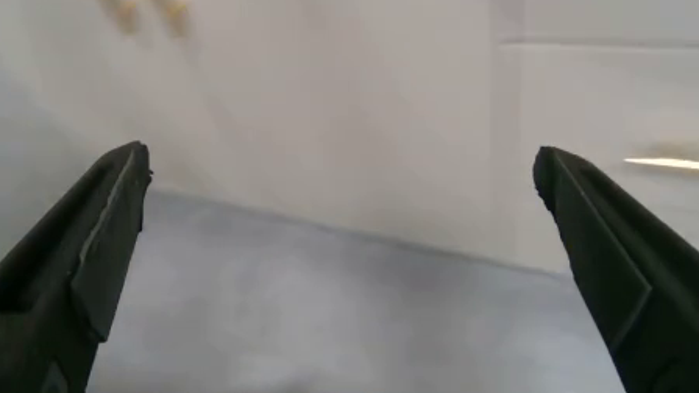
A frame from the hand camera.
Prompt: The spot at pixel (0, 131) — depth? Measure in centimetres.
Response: 84.6 centimetres

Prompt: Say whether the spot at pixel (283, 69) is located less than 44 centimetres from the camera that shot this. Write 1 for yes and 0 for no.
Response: 0

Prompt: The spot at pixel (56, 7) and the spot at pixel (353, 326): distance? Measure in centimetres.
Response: 70.9 centimetres

